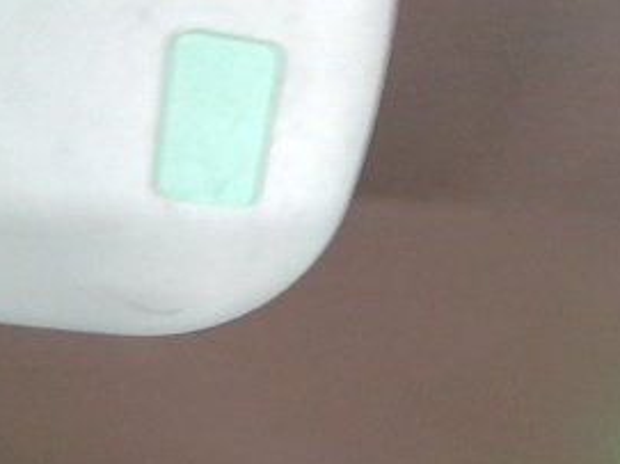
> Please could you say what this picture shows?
The picture shows a close view of part of a white, round-cornered object with a pale green rectangle on it, against a brown background.
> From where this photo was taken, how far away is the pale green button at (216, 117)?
20.7 cm
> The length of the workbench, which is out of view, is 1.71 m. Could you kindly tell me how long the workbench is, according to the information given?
The workbench is 1.71 m long.
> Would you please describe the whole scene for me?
A smooth white object with a rounded corner fills the upper left of the view, and a pale green rounded rectangle is set on it. Behind it is a plain, blurry brown background that is a little darker towards the upper right.
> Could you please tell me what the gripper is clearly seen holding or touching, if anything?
Nothing that can be clearly seen
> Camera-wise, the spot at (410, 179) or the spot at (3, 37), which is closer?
The spot at (3, 37)
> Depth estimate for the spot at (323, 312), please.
47.0 cm
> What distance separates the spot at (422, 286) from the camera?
46.1 cm
